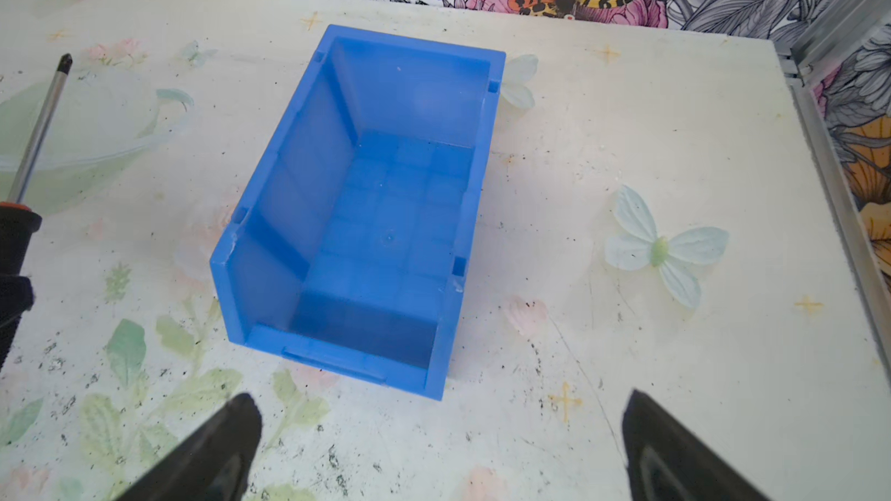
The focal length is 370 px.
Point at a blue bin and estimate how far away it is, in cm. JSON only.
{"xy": [341, 257], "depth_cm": 33.7}
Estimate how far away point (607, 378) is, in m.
0.29
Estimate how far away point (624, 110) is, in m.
0.41
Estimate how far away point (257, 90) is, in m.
0.43
